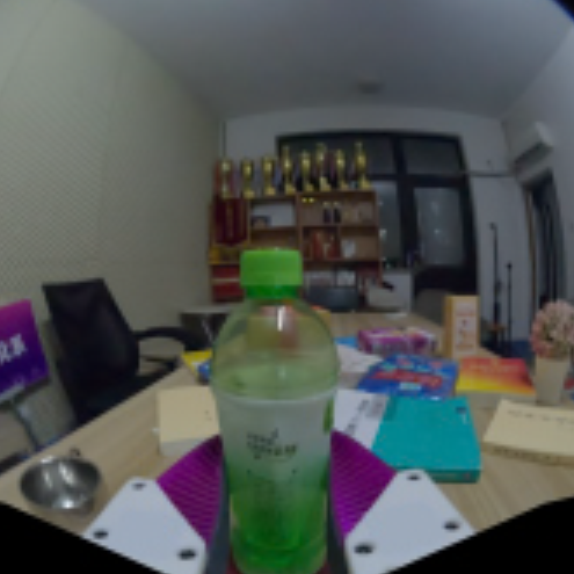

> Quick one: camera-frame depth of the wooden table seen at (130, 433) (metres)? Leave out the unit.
0.34
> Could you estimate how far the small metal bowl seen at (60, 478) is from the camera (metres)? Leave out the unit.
0.16
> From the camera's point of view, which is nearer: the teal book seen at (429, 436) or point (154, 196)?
teal book seen at (429, 436)
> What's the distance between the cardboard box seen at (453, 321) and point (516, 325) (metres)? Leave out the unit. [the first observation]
3.47
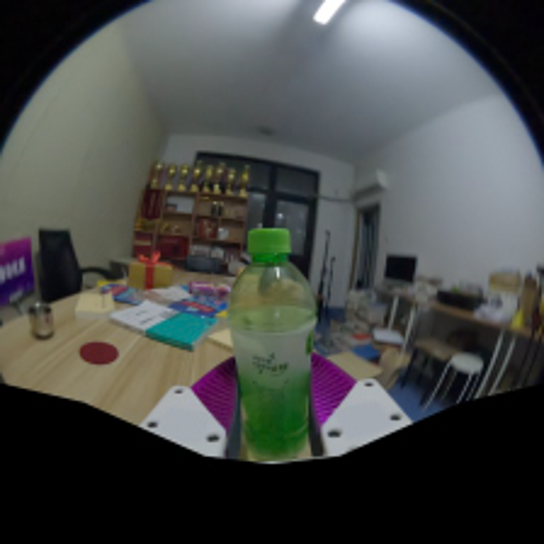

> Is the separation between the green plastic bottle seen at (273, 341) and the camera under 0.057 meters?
no
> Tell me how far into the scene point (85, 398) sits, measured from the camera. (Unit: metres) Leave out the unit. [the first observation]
0.99
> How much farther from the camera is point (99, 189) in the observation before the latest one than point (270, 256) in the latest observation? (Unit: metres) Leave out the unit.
1.49
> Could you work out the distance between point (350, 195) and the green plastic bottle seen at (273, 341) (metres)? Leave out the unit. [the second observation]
4.33
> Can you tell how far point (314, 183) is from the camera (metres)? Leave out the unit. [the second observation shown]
3.74
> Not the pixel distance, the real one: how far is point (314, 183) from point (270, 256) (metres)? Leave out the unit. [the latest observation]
4.06
